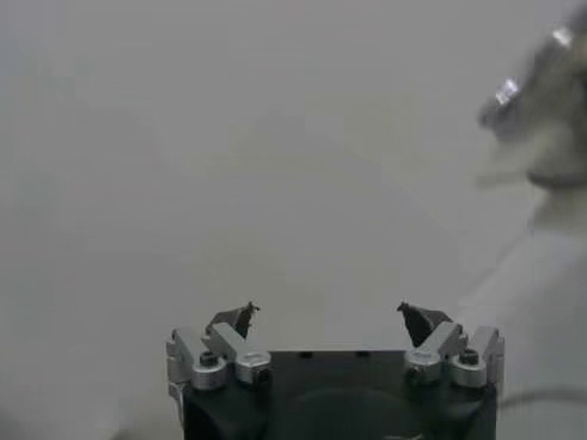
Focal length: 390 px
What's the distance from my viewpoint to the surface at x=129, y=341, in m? About 0.649m
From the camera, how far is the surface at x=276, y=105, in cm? About 60.5cm
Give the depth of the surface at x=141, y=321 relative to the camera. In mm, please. About 645mm
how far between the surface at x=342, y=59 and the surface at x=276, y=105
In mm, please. About 122mm
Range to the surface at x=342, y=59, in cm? About 59.4cm
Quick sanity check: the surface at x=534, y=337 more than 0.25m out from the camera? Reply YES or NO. YES
